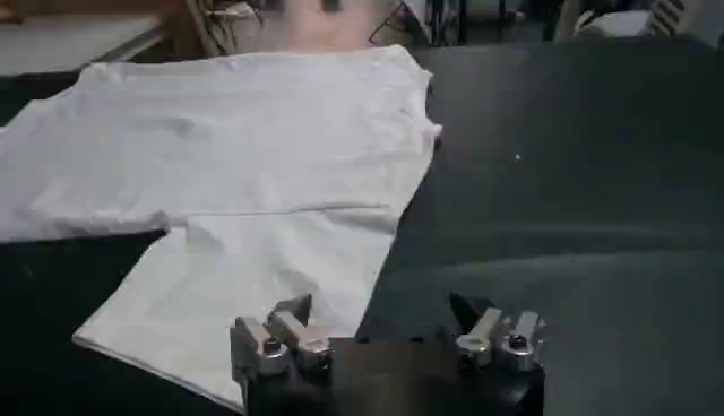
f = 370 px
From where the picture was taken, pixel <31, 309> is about 29.9 centimetres away.
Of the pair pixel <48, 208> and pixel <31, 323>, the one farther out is pixel <48, 208>.
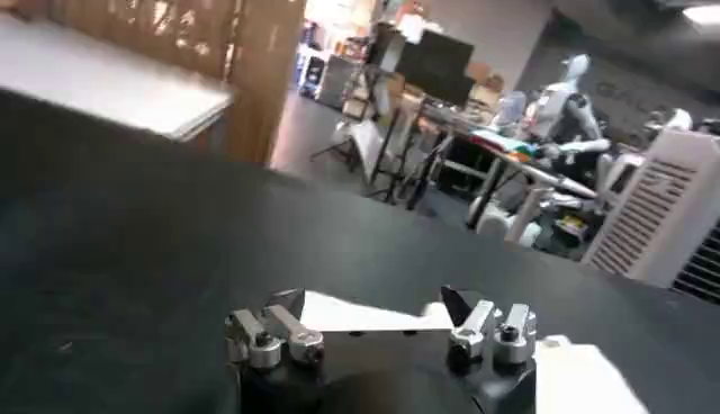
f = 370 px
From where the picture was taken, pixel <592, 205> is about 178.1 centimetres away.
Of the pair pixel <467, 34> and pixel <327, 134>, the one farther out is pixel <467, 34>.
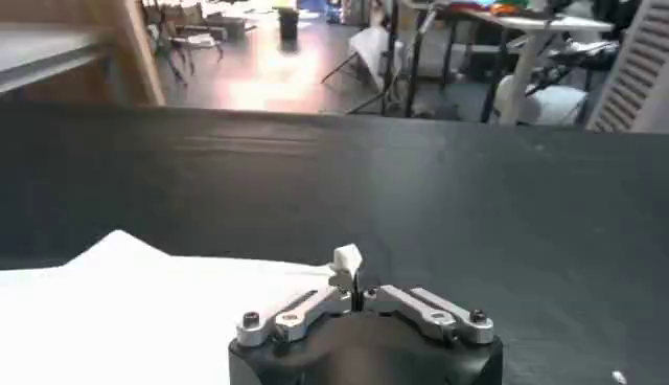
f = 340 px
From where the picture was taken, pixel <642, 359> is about 18.3 centimetres away.
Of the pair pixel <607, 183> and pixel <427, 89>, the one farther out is pixel <427, 89>.
